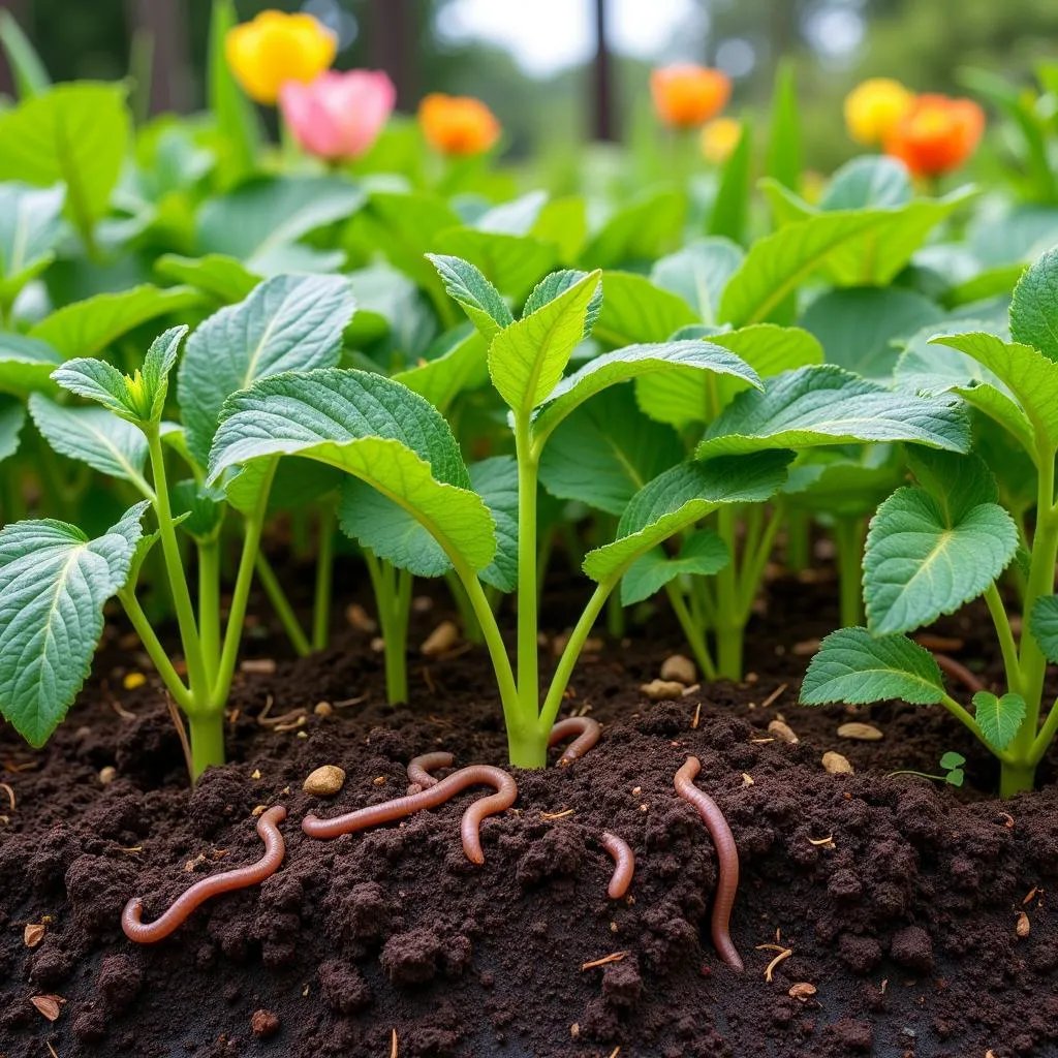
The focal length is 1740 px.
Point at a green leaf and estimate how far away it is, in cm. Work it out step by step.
Pixel: (360, 448)
Opposite edges: (228, 398), (491, 517)
Size in pixels = √((491 - 228)² + (517 - 398)²) = 289 px
Real size ≈ 8.9 cm
Depth = focal length · real size / size in pixels = 1740 · 8.9 / 289 = 53.6 cm
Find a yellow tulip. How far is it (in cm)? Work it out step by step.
Pixel: (278, 52)
Opposite edges: (228, 64), (337, 37)
Size in pixels = √((337 - 228)² + (64 - 37)²) = 112 px
Real size ≈ 6.0 cm
Depth = focal length · real size / size in pixels = 1740 · 6.0 / 112 = 93.2 cm
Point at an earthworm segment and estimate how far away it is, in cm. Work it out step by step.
Pixel: (431, 802)
Opposite edges: (302, 828), (518, 794)
Size in pixels = √((518 - 302)² + (828 - 794)²) = 219 px
Real size ≈ 7.0 cm
Depth = focal length · real size / size in pixels = 1740 · 7.0 / 219 = 55.6 cm
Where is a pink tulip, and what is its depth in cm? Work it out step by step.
Pixel: (339, 112)
Opposite edges: (287, 123), (396, 98)
Size in pixels = √((396 - 287)² + (123 - 98)²) = 112 px
Real size ≈ 5.6 cm
Depth = focal length · real size / size in pixels = 1740 · 5.6 / 112 = 87.0 cm
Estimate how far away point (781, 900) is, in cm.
54.7
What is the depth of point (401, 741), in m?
0.602
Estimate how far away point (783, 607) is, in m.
0.735
